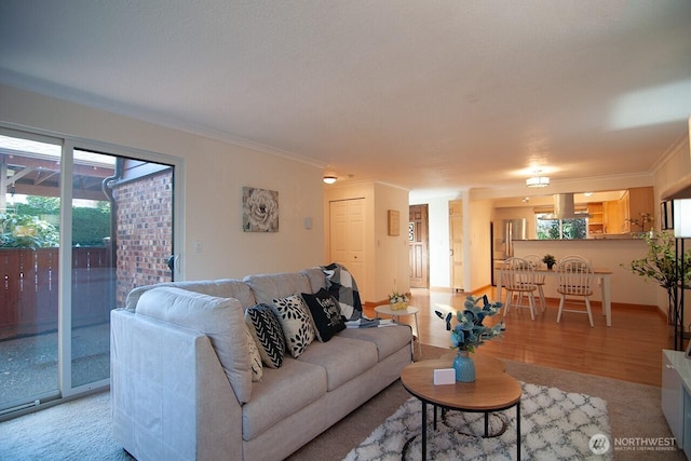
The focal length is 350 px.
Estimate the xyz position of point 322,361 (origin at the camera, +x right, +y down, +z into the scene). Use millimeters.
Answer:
(-150, 846, 2291)

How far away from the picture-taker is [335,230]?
23.1 ft

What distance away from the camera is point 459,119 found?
10.8 ft

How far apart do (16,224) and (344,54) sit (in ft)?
8.74

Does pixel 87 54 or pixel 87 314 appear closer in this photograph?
pixel 87 54

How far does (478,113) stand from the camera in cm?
314

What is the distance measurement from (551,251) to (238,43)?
23.0 feet

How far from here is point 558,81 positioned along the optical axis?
2.51m

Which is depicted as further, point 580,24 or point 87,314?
point 87,314

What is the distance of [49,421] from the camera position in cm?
240

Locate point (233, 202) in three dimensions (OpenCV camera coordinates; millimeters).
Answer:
(-1218, -306, 3855)

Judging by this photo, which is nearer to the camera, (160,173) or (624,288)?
(160,173)

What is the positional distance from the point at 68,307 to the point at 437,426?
9.43 feet

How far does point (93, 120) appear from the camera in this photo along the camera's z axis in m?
2.84

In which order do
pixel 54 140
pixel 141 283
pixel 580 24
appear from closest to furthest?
pixel 580 24
pixel 54 140
pixel 141 283

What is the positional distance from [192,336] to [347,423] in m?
1.28

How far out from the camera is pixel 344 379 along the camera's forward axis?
232 cm

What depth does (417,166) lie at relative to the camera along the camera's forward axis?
5391 mm

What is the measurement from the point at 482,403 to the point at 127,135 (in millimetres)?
3310

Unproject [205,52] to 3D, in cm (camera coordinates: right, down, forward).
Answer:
(-83, -106, 211)

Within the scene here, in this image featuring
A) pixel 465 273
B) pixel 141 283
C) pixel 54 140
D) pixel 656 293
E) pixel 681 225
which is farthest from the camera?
pixel 465 273

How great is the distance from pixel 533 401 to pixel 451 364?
3.04ft

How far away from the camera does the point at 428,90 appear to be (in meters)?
2.64
